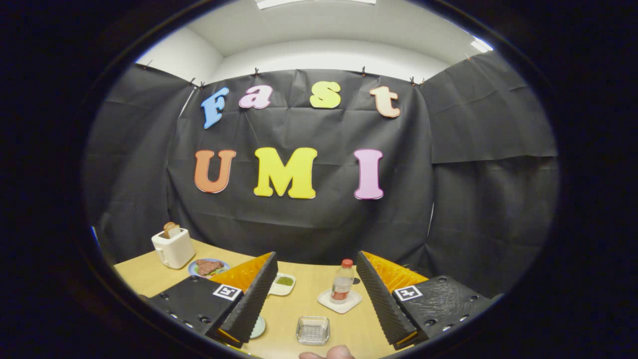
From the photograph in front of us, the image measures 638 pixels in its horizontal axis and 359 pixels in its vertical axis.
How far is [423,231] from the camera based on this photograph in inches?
31.37

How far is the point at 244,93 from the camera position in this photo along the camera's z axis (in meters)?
0.856

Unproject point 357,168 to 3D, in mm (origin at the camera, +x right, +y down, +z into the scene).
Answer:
(180, -90, 851)

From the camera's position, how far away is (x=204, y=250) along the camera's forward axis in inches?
23.94

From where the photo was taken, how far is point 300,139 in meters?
0.855

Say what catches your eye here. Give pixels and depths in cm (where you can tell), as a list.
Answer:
- light wooden table [299, 299]: 39.8 cm
- small square glass dish [313, 330]
- white coaster [340, 301]: 35.7 cm
- white toaster [173, 247]
- pale round plate [258, 327]

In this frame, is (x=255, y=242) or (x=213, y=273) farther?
(x=255, y=242)

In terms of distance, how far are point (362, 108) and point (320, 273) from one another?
3.425 feet

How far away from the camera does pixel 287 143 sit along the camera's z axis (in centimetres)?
84.9

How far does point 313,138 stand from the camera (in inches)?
33.92

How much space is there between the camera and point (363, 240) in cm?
84.1

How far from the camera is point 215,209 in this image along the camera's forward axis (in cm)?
79.1

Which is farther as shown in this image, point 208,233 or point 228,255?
point 208,233

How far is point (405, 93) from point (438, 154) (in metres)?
0.541

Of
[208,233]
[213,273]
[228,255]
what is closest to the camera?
[213,273]

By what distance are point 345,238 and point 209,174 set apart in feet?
3.008

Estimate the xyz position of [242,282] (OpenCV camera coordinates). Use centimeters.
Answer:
(-5.6, 7.9, 7.9)

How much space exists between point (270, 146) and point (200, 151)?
514 millimetres
